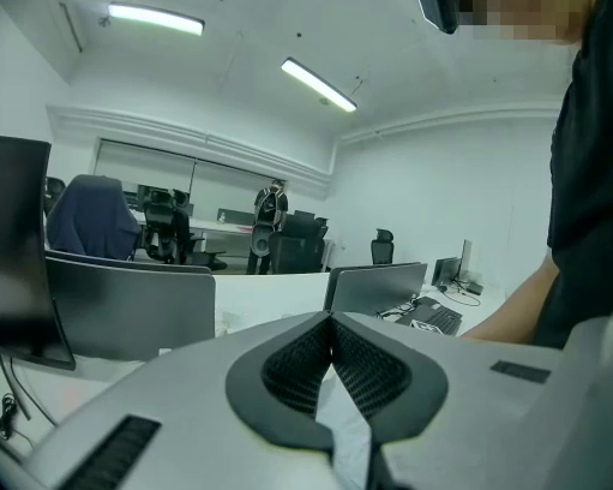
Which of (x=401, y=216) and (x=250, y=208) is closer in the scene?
(x=401, y=216)

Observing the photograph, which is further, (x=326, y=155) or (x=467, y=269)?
(x=326, y=155)

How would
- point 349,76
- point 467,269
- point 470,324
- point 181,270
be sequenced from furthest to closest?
point 349,76 > point 467,269 > point 470,324 > point 181,270

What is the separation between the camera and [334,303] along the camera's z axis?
638 mm

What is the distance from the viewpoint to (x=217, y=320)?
59.8 cm

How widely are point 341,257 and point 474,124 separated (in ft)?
10.99

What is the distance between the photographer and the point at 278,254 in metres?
1.35

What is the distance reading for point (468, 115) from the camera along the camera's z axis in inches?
56.26

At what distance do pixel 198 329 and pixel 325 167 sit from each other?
4120 millimetres

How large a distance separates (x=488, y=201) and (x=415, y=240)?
1173 millimetres

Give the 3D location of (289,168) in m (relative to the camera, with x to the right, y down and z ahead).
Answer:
(-0.371, -1.563, 3.548)

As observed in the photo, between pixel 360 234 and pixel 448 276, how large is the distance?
2.03 metres

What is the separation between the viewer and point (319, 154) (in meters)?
3.79

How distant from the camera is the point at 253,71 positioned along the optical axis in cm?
220.3

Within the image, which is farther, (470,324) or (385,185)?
(385,185)

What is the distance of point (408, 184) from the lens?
2.53 meters

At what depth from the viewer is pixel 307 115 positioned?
131.24 inches

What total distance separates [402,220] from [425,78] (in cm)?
222.2

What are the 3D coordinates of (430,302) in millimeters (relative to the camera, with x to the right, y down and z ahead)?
(784, 391, 1004)

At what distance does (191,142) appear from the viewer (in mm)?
2511

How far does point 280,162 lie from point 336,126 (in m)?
1.69

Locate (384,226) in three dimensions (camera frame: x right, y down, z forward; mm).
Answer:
(1338, -306, 2925)

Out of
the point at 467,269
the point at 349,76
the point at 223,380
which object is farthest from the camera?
the point at 349,76
